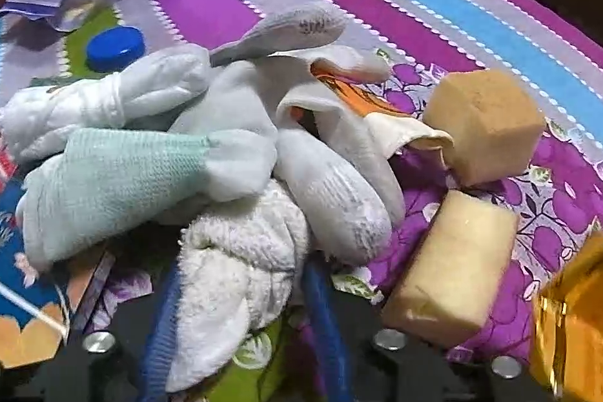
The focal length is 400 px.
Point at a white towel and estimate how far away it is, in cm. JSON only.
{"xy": [236, 288], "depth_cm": 10.4}
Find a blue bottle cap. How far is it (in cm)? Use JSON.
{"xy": [115, 48], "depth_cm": 22.5}
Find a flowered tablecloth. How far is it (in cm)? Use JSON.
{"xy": [436, 4], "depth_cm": 28.1}
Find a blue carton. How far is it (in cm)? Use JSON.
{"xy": [4, 282], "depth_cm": 11.7}
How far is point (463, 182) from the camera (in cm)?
14.8
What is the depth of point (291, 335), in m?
0.125
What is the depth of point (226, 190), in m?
0.105
